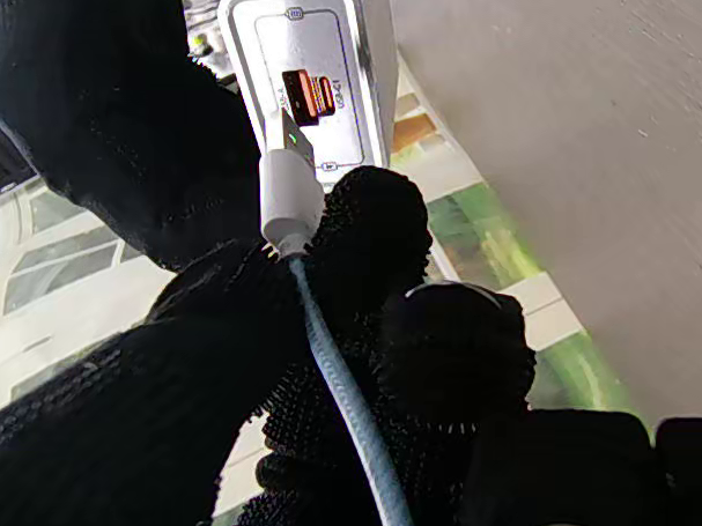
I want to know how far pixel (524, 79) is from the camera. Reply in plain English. In this image, the depth of pixel (524, 79) is roughly 436 millimetres.
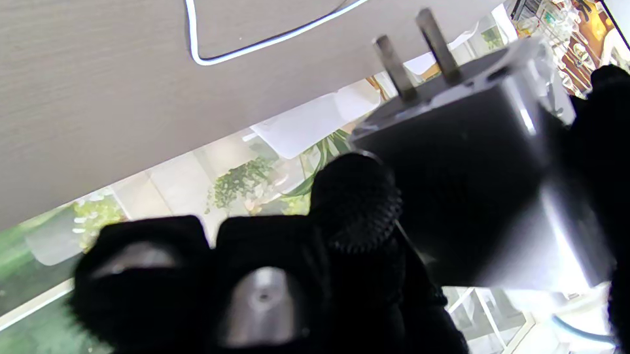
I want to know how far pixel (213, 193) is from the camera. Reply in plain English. In this image, the depth of pixel (213, 193) is roughly 511 millimetres.
